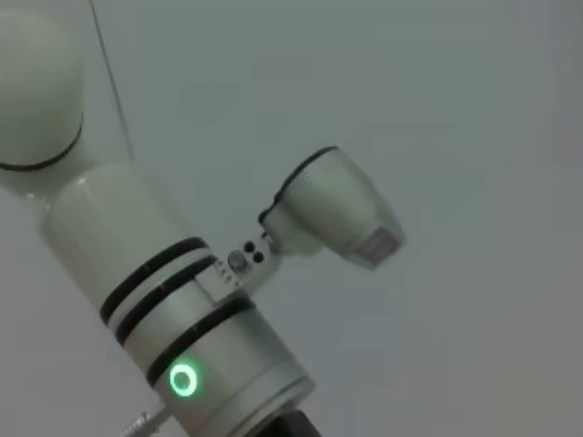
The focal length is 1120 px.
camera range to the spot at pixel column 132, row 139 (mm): 837
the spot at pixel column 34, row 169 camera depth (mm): 524
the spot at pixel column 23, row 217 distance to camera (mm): 817
